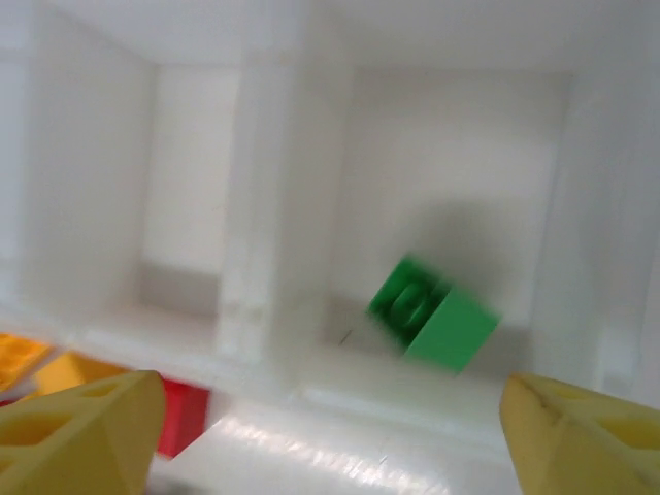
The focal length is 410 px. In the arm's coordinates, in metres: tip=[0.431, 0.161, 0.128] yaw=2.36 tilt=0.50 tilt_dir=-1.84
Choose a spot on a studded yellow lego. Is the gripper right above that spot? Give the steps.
Studded yellow lego: pixel (22, 355)
Going straight down, the gripper lands at: (384, 319)
Offset right in the image ~ -0.242 m
Offset up in the image ~ -0.044 m
Image right, in the arm's axes = (cos(yaw), sin(yaw)) = (cos(2.36), sin(2.36)) = (-0.710, 0.704)
Image up, in the arm's axes = (-sin(yaw), cos(yaw)) = (-0.704, -0.710)
Move = offset right * image right + offset up * image up = -0.242 * (-0.710, 0.704) + (-0.044) * (-0.704, -0.710) = (0.203, -0.139) m
New position = tip + move = (0.431, 0.161) + (0.203, -0.139) = (0.634, 0.022) m
Distance to move = sqrt(0.203**2 + (-0.139)**2) = 0.246 m
Lined up (within 0.02 m)? 0.246 >= 0.02, so no
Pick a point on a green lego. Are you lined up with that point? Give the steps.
Green lego: pixel (440, 327)
Going straight down, the gripper lands at: (384, 319)
Offset right in the image ~ 0.025 m
Offset up in the image ~ -0.001 m
Image right, in the arm's axes = (cos(yaw), sin(yaw)) = (cos(2.36), sin(2.36)) = (-0.710, 0.704)
Image up, in the arm's axes = (-sin(yaw), cos(yaw)) = (-0.704, -0.710)
Move = offset right * image right + offset up * image up = 0.025 * (-0.710, 0.704) + (-0.001) * (-0.704, -0.710) = (-0.017, 0.018) m
New position = tip + move = (0.431, 0.161) + (-0.017, 0.018) = (0.414, 0.179) m
Distance to move = sqrt((-0.017)**2 + 0.018**2) = 0.025 m
Lined up (within 0.02 m)? 0.025 >= 0.02, so no
